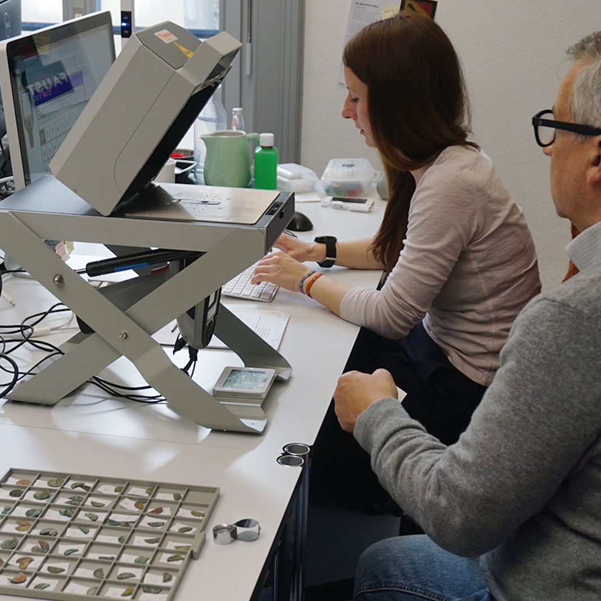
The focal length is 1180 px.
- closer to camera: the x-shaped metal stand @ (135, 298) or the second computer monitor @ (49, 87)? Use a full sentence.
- Between the x-shaped metal stand @ (135, 298) and the second computer monitor @ (49, 87), the one more in the foreground is the x-shaped metal stand.
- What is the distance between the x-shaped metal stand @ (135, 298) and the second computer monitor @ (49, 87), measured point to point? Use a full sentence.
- Going straight from the x-shaped metal stand @ (135, 298) to the second computer monitor @ (49, 87) covers 2.0 feet.
